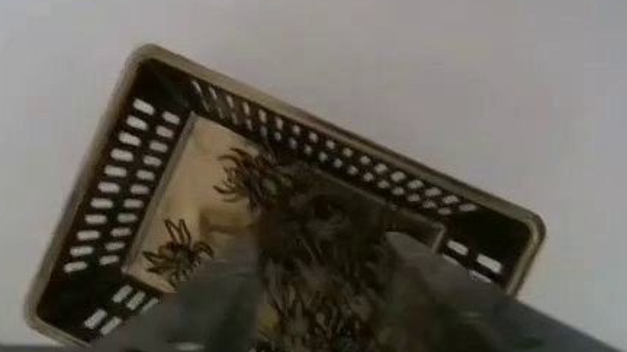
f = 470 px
viewer distance to point (180, 193) ... 21.3 cm
viewer distance to point (301, 278) ... 21.6 cm
viewer distance to point (160, 7) ... 21.3 cm
viewer distance to point (256, 118) ... 18.3 cm
viewer distance to point (116, 160) ... 17.3 cm
